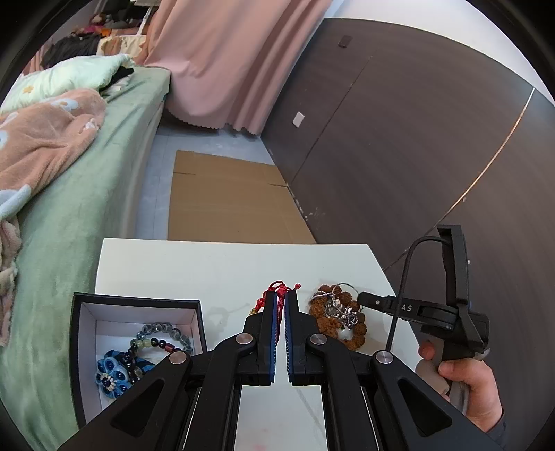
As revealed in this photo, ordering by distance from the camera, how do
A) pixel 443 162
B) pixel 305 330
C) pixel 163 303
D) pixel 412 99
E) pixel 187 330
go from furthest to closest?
pixel 412 99, pixel 443 162, pixel 187 330, pixel 163 303, pixel 305 330

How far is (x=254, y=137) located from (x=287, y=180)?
621 millimetres

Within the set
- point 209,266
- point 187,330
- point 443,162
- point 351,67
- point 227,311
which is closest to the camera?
point 187,330

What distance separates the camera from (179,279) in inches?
8.17

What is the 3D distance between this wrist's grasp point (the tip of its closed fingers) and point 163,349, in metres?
0.121

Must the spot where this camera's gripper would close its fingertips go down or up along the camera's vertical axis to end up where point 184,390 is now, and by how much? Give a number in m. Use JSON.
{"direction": "down", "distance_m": 0.017}

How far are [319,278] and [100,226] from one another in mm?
317

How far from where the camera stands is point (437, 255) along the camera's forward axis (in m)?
0.542

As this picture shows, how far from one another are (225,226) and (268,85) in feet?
3.560

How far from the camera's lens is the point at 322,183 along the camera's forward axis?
102.2cm

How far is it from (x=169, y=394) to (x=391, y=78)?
3.474 ft

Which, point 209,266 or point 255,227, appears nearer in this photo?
point 209,266

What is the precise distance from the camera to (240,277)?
0.243 m

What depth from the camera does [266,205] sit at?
1.087 m

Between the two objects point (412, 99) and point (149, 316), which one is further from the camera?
point (412, 99)

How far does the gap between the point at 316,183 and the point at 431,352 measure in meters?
0.991

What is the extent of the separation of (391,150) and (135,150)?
2.757ft

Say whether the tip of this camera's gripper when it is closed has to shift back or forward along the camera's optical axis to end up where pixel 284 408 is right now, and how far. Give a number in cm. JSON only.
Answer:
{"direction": "forward", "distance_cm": 3.3}

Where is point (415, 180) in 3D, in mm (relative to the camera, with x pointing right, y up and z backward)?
(468, 209, -605)

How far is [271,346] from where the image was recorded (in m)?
0.080

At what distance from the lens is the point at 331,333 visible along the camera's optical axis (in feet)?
0.738

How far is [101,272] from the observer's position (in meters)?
0.164

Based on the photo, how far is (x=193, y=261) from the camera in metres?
0.228

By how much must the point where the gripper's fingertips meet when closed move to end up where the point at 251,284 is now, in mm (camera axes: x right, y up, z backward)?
(-32, -15, -114)

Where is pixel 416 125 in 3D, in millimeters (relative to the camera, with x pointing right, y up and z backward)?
(495, 418, -570)

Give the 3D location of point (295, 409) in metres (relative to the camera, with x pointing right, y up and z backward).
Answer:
(0.016, -0.169, -0.166)

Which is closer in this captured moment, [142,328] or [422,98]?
[142,328]
